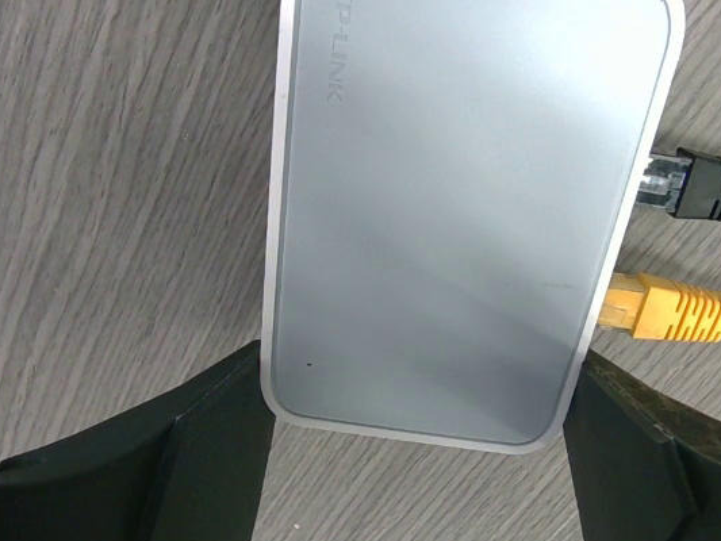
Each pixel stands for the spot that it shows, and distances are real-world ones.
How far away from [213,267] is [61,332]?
0.161ft

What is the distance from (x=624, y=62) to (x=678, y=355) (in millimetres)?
92

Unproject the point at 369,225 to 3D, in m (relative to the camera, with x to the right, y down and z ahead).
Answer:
(0.002, -0.009, 0.114)

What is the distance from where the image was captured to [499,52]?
99mm

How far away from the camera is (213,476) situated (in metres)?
0.10

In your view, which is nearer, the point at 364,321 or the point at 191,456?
the point at 191,456

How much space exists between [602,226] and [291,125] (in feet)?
0.20

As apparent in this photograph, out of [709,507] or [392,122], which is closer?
[709,507]

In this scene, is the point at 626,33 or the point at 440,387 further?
the point at 440,387

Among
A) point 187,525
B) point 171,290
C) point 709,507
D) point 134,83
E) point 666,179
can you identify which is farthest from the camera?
point 171,290

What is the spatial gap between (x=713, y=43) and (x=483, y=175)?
0.06 meters

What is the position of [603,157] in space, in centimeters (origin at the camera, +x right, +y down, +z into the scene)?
(4.5, -2.1, 10.3)

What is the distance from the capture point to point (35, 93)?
14.1 centimetres

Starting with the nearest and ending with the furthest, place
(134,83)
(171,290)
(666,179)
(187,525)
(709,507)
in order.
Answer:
1. (709,507)
2. (187,525)
3. (666,179)
4. (134,83)
5. (171,290)

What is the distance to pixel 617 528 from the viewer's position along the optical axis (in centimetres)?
9.6

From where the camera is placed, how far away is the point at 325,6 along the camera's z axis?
10.0 centimetres

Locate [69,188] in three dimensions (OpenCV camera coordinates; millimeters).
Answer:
(-70, -20, 151)

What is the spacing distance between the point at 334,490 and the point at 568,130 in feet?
0.44

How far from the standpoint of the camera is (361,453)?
17.8 centimetres

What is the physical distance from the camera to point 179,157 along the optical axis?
14.4 centimetres

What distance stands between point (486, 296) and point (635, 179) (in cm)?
3.6

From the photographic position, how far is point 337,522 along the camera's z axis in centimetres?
19.2

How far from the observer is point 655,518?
80 mm
